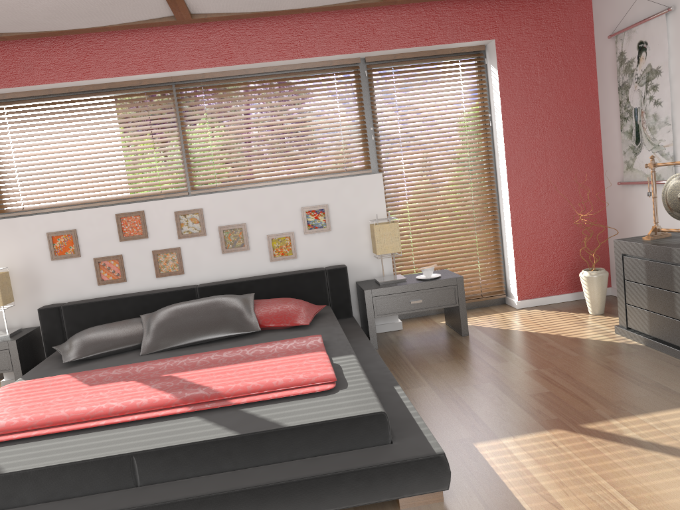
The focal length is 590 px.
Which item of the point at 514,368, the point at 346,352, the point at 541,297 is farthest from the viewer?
the point at 541,297

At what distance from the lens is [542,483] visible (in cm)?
213

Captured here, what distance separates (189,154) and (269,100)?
74cm

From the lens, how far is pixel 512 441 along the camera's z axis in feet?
8.12

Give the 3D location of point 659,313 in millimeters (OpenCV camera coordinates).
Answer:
(1817, 335, 3353)

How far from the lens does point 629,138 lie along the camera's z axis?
428cm

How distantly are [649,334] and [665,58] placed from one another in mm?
1785

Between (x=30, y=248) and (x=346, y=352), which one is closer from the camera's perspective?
(x=346, y=352)

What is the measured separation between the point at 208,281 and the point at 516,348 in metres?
2.20

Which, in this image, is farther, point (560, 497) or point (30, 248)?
point (30, 248)

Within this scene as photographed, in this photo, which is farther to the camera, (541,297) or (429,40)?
(541,297)

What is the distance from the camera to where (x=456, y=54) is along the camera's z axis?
4666 millimetres

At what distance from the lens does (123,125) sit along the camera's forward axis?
4.40 metres

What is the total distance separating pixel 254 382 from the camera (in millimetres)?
2535

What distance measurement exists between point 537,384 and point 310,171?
95.5 inches

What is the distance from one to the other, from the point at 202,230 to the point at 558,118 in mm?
2869

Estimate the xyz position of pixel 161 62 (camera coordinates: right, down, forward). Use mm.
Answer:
(-1283, -1378, 4220)

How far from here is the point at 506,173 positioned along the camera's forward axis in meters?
4.61

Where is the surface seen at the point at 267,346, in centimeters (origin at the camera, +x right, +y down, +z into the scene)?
(-39, 49, 313)

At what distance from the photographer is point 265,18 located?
4.27m

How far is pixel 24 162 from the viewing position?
4.41 meters

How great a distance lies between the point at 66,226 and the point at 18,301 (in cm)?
63

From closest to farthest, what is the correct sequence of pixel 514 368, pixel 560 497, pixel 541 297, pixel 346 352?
pixel 560 497 → pixel 346 352 → pixel 514 368 → pixel 541 297
